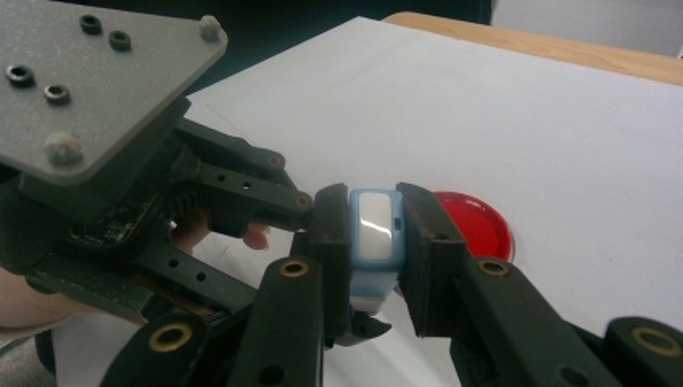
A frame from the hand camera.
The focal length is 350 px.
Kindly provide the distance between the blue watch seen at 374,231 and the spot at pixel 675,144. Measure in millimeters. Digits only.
293

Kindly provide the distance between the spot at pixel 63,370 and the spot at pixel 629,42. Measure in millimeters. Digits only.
1799

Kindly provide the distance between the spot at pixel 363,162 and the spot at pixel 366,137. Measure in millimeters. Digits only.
35

